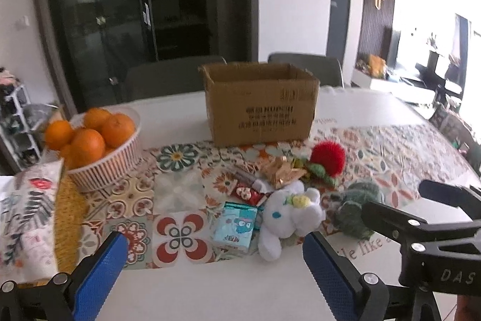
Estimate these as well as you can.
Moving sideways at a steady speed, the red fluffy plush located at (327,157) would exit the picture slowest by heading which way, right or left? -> left
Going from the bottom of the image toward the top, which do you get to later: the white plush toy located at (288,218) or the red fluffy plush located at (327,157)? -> the red fluffy plush
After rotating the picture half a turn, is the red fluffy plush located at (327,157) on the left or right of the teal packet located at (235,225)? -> left
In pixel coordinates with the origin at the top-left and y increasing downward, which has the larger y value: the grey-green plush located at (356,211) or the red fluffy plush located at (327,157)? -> the grey-green plush
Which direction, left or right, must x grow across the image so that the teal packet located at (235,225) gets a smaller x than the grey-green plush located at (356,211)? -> right
